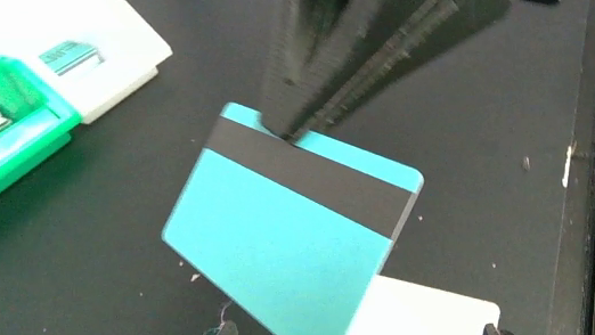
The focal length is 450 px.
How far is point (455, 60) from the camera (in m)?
0.445
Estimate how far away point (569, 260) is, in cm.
27.9
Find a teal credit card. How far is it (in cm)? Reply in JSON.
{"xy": [292, 227], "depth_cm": 12.1}
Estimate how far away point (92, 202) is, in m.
0.362
